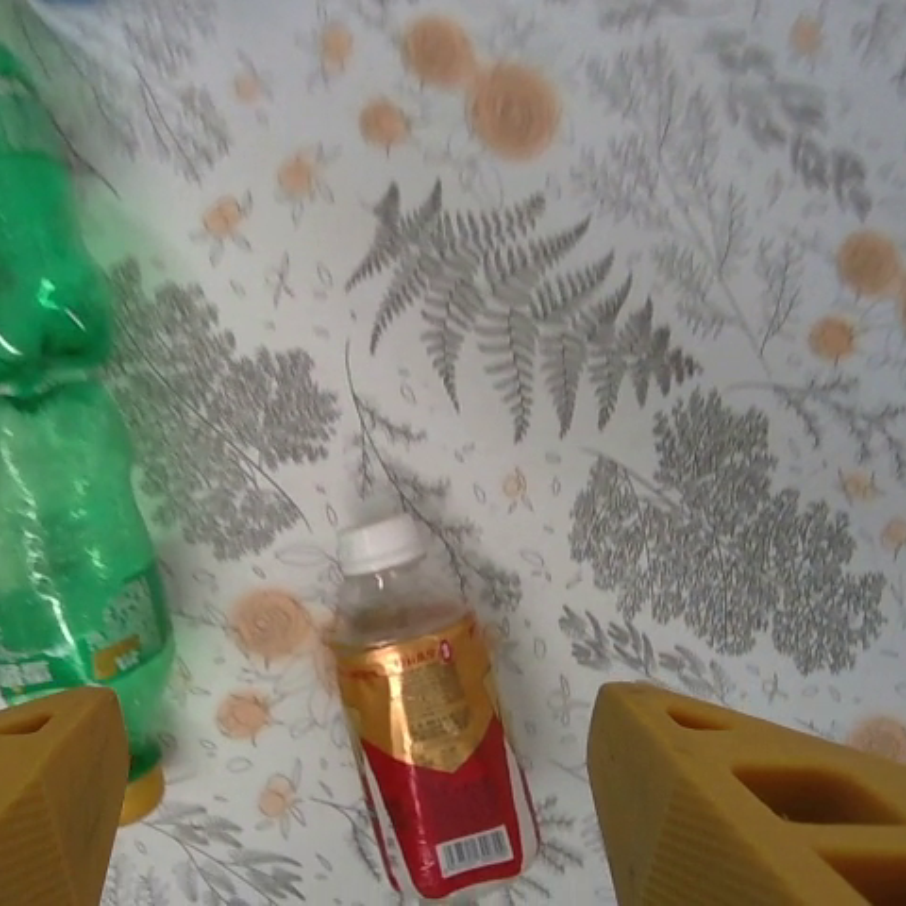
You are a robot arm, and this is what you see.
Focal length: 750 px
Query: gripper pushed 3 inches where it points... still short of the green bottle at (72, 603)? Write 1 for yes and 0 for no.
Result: 1
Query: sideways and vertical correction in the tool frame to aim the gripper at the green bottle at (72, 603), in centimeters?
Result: Move the gripper 9.1 centimeters to the left and 7.8 centimeters down.
